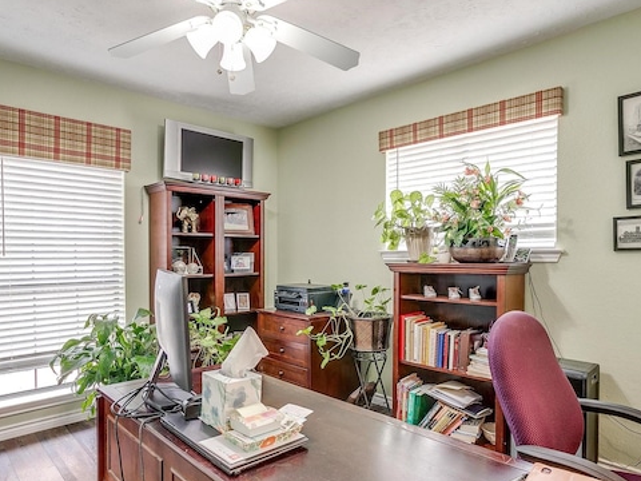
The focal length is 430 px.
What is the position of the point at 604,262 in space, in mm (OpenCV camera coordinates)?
(1587, 127, 2513)

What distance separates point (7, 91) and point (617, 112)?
12.4ft

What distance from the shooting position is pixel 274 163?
14.8 ft

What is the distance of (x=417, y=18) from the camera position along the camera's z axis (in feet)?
8.02

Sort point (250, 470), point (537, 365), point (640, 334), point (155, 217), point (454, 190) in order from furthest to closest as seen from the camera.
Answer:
point (155, 217), point (454, 190), point (640, 334), point (537, 365), point (250, 470)

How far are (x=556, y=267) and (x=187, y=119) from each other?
310 cm

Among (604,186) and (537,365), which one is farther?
(604,186)

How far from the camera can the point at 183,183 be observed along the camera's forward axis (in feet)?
11.3

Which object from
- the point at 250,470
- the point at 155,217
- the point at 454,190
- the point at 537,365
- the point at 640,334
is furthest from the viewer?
the point at 155,217

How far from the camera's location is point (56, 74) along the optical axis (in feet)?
10.0

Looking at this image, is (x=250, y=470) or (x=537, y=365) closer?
(x=250, y=470)

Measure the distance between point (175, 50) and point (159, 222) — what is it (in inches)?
52.1

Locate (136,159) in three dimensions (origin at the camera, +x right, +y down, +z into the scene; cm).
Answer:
(-152, -66, 350)

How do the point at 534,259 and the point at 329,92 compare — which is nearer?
the point at 534,259

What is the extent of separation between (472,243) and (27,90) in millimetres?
3153

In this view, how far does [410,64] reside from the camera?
306cm

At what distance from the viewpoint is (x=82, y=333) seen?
316cm

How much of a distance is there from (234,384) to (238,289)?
297 centimetres

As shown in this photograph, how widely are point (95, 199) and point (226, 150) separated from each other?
1.22 m

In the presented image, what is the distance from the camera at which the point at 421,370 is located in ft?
10.6

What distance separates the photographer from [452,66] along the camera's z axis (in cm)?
309

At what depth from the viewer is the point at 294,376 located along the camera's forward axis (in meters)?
3.38

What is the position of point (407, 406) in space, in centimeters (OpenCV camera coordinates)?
(58, 112, 292)
